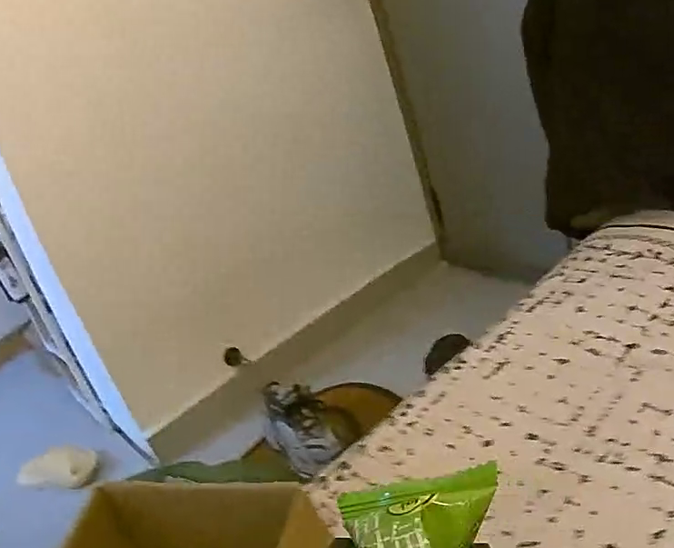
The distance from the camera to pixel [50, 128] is 1.17 m.
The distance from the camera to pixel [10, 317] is 2.25 m.
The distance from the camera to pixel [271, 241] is 1.49 m.
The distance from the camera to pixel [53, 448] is 1.48 m.
